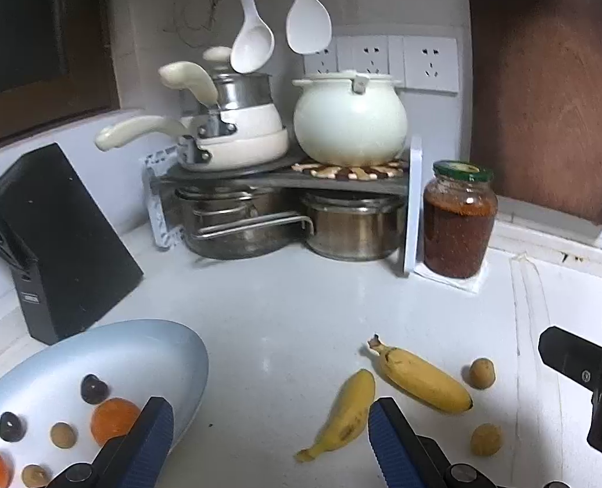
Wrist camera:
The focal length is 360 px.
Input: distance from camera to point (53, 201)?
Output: Depth: 32.5 cm.
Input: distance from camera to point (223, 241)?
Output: Depth: 51.3 cm.
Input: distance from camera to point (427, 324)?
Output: Depth: 37.1 cm.
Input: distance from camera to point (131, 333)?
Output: Depth: 34.6 cm.
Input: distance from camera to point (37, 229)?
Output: Depth: 30.7 cm.
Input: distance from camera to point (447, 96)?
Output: Depth: 49.7 cm.
